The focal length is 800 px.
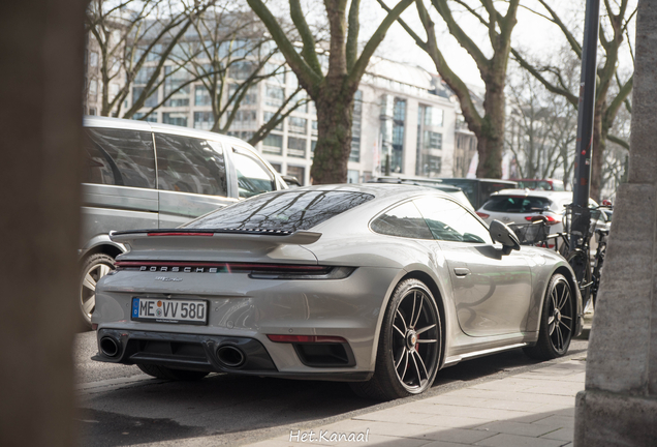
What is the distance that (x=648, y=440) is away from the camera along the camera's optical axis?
3150 mm

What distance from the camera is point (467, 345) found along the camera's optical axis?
540cm

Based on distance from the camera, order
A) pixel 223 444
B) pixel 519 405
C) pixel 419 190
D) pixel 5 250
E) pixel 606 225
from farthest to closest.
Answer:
pixel 606 225, pixel 419 190, pixel 519 405, pixel 223 444, pixel 5 250

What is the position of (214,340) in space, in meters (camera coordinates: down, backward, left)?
(0.63, -4.28, 0.61)

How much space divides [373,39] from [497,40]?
10.1m

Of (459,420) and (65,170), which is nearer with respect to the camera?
(65,170)

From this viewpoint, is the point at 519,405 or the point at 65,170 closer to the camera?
the point at 65,170

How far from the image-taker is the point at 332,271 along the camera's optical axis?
14.4ft

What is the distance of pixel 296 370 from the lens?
14.0ft

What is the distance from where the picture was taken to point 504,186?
64.6 feet

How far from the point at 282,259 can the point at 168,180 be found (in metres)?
4.25

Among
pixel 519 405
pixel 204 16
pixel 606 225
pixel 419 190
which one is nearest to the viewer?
pixel 519 405

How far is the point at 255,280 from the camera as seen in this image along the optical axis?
4.29 m

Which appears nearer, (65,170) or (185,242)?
(65,170)

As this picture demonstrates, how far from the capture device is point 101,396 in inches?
192

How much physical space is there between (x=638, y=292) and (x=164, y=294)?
2.51 m

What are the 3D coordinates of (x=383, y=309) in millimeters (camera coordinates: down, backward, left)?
(489, -4520, -313)

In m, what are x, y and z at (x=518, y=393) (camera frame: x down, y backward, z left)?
(1.03, -4.84, -1.15)

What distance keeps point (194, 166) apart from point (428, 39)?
599 inches

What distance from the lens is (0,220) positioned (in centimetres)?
85

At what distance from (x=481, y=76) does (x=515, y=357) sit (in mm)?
18107

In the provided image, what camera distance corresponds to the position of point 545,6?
27.9 metres

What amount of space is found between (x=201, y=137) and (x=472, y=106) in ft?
54.3
